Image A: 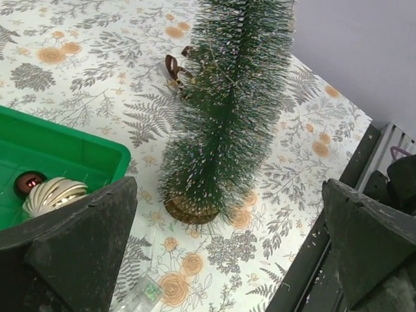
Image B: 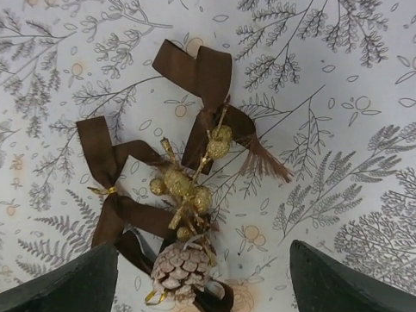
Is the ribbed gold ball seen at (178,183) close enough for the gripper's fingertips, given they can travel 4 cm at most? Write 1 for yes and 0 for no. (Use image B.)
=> 0
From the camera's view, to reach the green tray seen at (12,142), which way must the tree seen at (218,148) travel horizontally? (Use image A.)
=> left
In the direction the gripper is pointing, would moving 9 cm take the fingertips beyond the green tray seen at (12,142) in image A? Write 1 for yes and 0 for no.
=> 0
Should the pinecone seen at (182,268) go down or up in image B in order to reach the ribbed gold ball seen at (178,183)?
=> up
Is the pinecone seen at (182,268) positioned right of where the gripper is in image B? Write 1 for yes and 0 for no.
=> 0
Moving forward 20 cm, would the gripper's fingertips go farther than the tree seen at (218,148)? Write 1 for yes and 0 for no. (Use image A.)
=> 1
